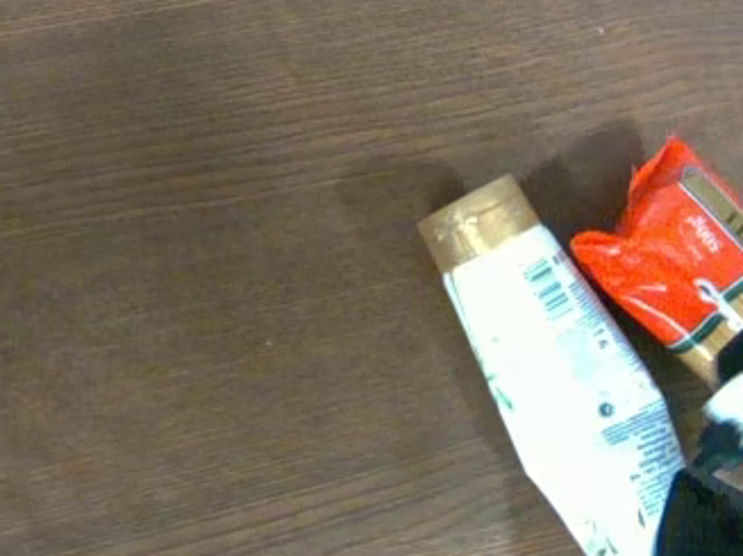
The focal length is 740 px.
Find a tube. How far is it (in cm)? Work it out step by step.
Position in the image: (578, 398)
Edges: (519, 453), (650, 382)
Apparent span = √((650 − 519)² + (453 − 382)²) = 149 px
Actual span ≈ 6.4 cm
Distance = focal length × actual span ÷ apparent span = 740 × 6.4 ÷ 149 = 31.8 cm
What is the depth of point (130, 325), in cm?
34.6
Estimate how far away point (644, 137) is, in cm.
36.9
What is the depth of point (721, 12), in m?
0.382
